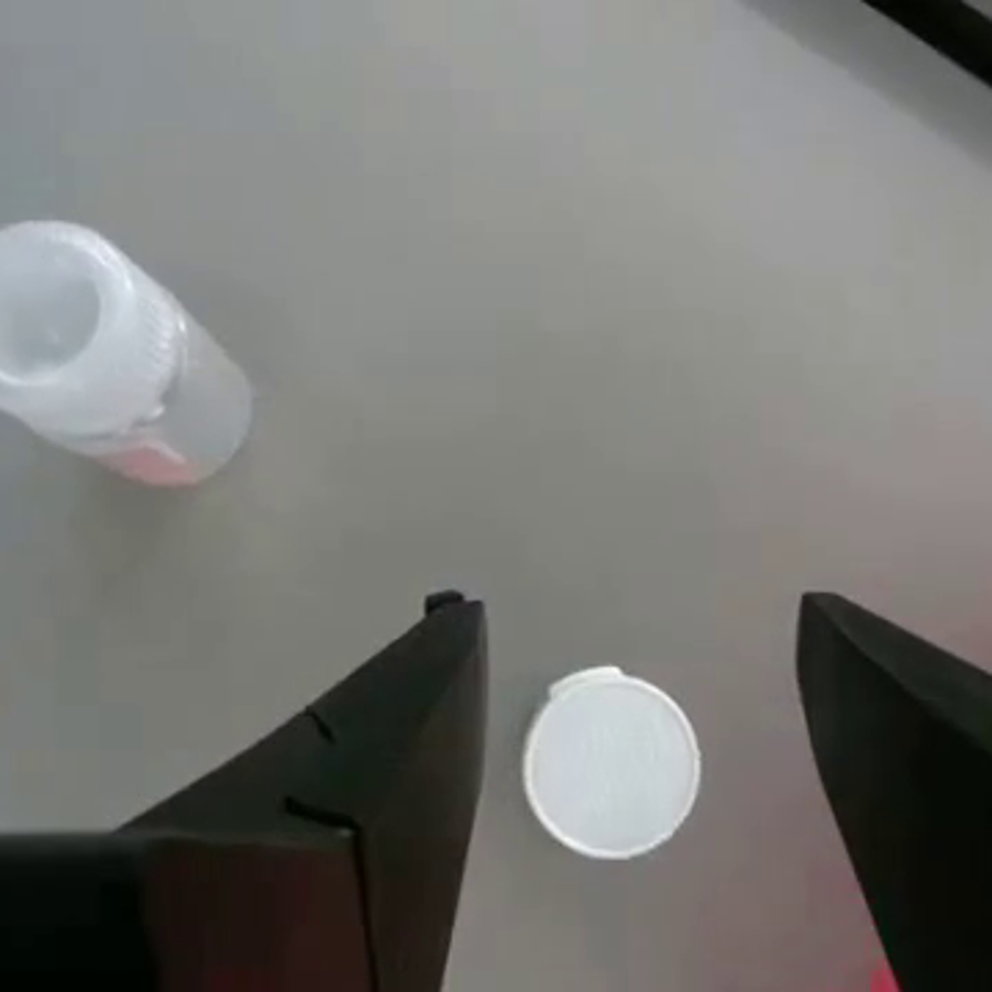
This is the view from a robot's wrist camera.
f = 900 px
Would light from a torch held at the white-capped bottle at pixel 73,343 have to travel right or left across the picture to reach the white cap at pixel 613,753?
right
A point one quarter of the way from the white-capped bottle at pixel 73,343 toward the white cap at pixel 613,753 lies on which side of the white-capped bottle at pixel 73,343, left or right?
right
